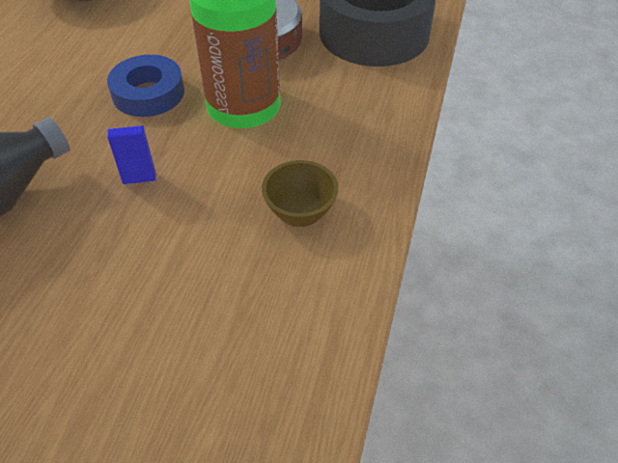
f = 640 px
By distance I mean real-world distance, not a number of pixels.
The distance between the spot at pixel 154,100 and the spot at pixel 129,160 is 3.3 inches.
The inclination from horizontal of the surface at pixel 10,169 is 67 degrees.
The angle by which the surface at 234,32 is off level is 89 degrees.
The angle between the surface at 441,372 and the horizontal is 0 degrees.
